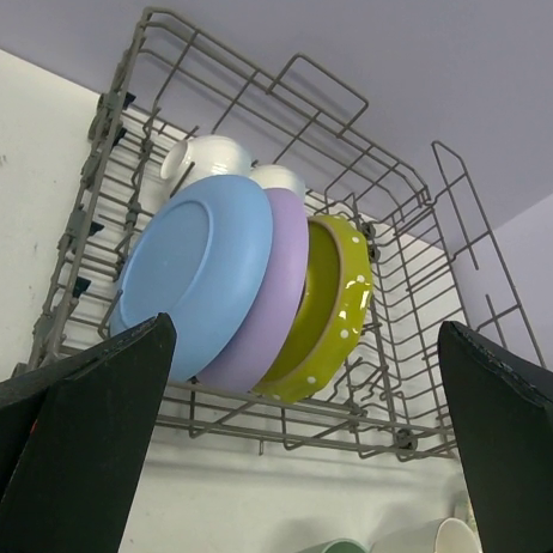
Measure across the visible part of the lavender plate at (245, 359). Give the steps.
Real size ~ 16.2 cm
Edge pixels: (229, 390), (300, 201)
Size in pixels = sqrt((300 - 229)**2 + (390 - 201)**2) = 202 px
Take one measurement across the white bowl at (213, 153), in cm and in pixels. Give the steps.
Real size ~ 10.0 cm
Edge pixels: (160, 171), (244, 150)
Size in pixels = sqrt((244 - 160)**2 + (171 - 150)**2) = 87 px
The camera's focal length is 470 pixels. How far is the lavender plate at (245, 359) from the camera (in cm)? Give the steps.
Depth = focal length * real size / size in pixels = 470 * 16.2 / 202 = 37.7 cm
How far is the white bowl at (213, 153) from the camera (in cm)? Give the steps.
Depth = focal length * real size / size in pixels = 470 * 10.0 / 87 = 54.0 cm
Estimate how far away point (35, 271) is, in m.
0.455
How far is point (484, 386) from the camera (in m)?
0.109
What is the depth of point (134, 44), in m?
0.496
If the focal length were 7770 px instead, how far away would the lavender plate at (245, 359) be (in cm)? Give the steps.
Depth = focal length * real size / size in pixels = 7770 * 16.2 / 202 = 623.1 cm
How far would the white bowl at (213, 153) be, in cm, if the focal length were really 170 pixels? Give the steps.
Depth = focal length * real size / size in pixels = 170 * 10.0 / 87 = 19.5 cm
